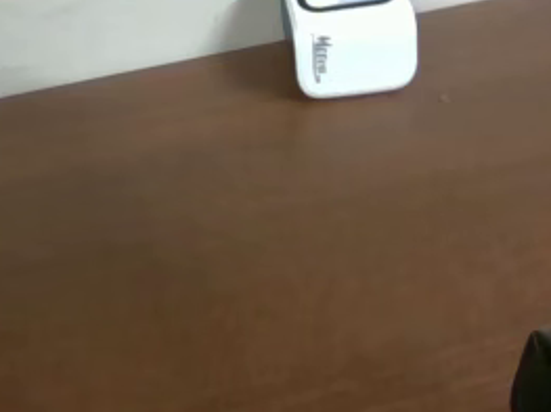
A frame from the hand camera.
direct distance point (218, 339)–the scanner @ (350, 17) = 28 cm
direct distance point (495, 314)–point (86, 206) = 25 cm
direct distance point (491, 352)–point (342, 149) = 19 cm
direct distance point (378, 70)–point (420, 21) = 15 cm
the scanner @ (350, 17) observed depth = 52 cm
point (378, 70) depth estimate = 53 cm
point (86, 206) compared to point (218, 339), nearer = point (218, 339)
